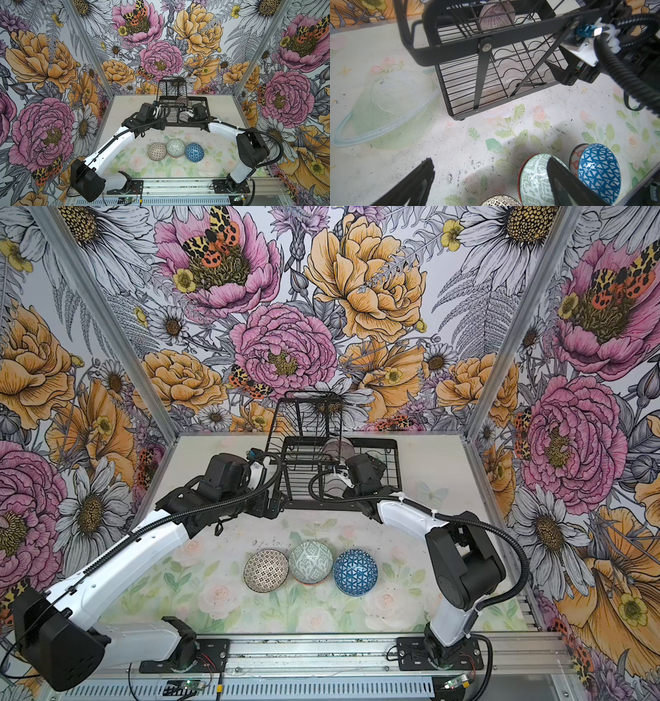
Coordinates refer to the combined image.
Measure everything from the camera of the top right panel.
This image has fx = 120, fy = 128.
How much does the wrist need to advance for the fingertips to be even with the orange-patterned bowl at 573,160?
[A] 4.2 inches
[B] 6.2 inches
A
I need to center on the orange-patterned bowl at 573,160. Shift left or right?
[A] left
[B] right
B
